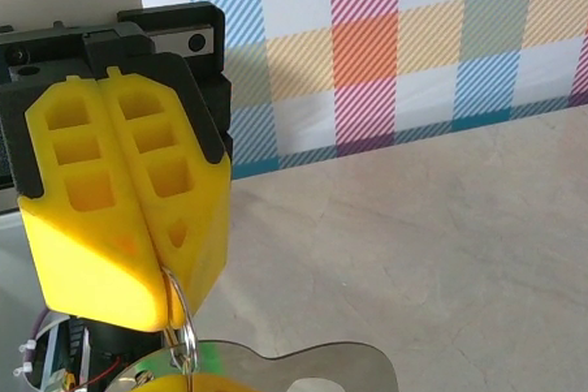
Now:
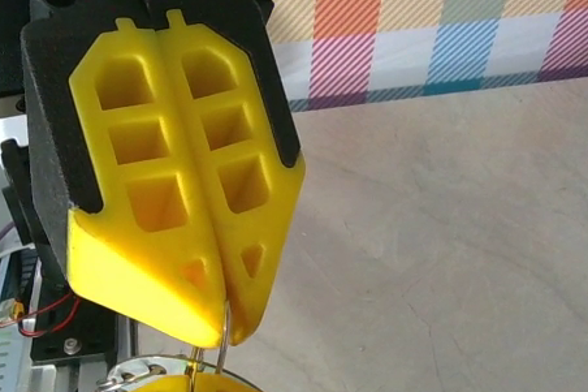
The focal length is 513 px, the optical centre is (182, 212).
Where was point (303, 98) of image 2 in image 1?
[331, 145]
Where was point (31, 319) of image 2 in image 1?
[83, 389]
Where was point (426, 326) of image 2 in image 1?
[479, 372]
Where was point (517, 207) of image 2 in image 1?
[562, 239]
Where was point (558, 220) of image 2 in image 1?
out of view
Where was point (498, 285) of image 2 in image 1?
[553, 324]
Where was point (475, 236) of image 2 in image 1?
[521, 273]
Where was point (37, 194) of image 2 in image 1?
moved
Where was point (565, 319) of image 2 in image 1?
out of view
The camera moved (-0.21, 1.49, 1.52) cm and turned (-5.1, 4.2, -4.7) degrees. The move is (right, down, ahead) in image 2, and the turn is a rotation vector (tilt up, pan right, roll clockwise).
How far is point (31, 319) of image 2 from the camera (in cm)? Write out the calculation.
Match in image 1: (83, 389)
Lens distortion: small
Corrected for the turn = (83, 389) rotated by (5.1, -4.2, 4.7) degrees = (34, 332)
Shift in y = 332 - 319 = 13 px
Pixels from centre = 332 - 212 = 120 px
Depth = (focal length * move down - pixels from centre * move ahead) / shift = (513 * 1.49 - 120 * 1.52) / 13 = (764.37 - 182.4) / 13 = 581.97 / 13 = 44.8 cm
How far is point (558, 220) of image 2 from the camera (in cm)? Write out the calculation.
Match in image 1: out of view, so can't triangulate
Estimated depth ~ 48.7 cm
